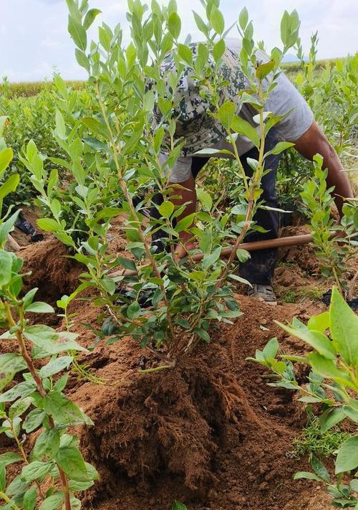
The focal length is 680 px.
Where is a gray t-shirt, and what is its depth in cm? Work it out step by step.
Pixel: (273, 104)
Edges: (170, 177), (298, 92)
Size in the image = √((298 − 170)² + (177 − 92)²) = 154 px
Physical size ≈ 61.3 cm
Distance from the camera = focal length × physical size ÷ size in the image = 680 × 61.3 ÷ 154 = 270.7 cm
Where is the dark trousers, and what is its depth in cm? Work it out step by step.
Pixel: (261, 217)
Edges: (248, 151), (263, 283)
Size in the image = √((263 − 248)² + (283 − 151)²) = 133 px
Physical size ≈ 56.8 cm
Distance from the camera = focal length × physical size ÷ size in the image = 680 × 56.8 ÷ 133 = 290.4 cm
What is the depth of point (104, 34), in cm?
185.3
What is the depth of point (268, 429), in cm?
200.4
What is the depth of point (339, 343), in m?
1.32
